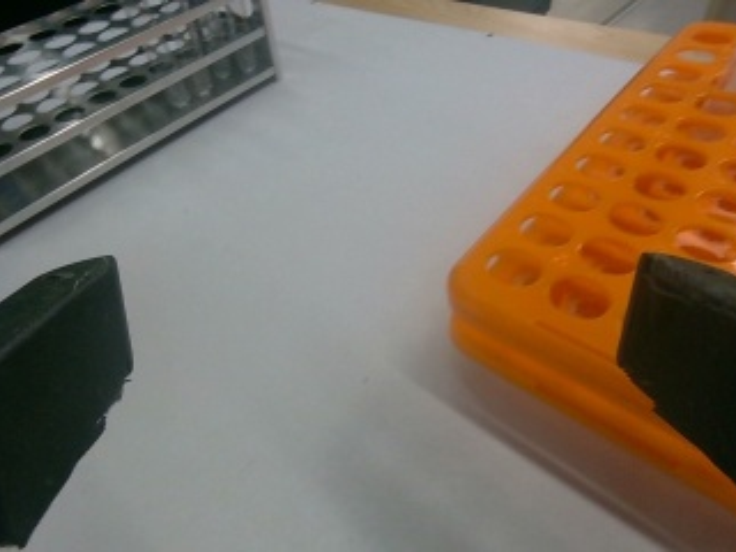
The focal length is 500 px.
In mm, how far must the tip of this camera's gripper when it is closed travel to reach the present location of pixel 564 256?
88

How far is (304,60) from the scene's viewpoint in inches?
16.10

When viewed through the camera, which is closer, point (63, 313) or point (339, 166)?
point (63, 313)

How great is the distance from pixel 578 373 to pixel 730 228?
7.9 centimetres

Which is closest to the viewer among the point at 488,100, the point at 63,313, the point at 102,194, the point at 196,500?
the point at 63,313

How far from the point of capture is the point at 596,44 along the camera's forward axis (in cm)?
42.5

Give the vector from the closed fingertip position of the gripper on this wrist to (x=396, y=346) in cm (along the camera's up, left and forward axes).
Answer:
(-2.1, -1.0, 9.8)

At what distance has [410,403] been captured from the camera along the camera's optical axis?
0.193 metres

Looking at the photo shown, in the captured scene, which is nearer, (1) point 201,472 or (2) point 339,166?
(1) point 201,472

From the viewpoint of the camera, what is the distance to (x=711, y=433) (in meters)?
0.074

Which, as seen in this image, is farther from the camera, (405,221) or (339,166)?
(339,166)

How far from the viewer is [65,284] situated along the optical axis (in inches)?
2.80

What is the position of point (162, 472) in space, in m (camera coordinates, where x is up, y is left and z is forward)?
(-0.073, 0.077, 0.180)

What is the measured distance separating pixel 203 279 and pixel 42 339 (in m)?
0.189

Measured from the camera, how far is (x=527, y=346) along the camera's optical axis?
0.513 ft

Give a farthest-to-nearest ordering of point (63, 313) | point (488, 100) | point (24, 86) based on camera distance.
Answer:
point (488, 100), point (24, 86), point (63, 313)

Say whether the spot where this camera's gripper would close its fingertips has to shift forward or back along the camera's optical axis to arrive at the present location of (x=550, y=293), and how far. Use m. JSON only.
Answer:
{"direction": "forward", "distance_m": 0.050}

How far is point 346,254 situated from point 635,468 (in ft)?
0.488

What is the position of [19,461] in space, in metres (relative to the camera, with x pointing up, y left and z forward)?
(-0.023, 0.043, 0.058)

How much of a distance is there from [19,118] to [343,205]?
8.08 inches

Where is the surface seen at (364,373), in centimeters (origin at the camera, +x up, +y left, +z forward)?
(-4.0, 0.2, 20.3)

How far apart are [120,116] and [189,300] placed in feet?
0.497

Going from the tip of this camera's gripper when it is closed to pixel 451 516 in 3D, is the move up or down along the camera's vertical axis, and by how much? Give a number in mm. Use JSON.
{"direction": "down", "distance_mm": 70}

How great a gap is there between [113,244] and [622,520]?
265 millimetres

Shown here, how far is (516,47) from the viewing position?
394mm

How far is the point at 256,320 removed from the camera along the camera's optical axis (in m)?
0.226

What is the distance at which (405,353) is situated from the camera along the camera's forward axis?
0.208m
